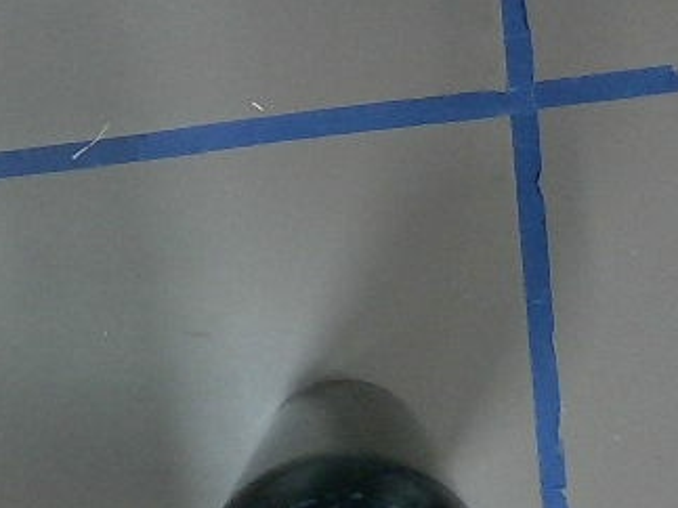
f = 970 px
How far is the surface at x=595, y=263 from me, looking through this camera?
0.366m
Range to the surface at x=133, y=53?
0.363m
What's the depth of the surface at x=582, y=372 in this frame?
0.370m
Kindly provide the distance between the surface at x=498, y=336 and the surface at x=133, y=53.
0.173m
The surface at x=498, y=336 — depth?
0.369m
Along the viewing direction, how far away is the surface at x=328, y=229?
0.367m
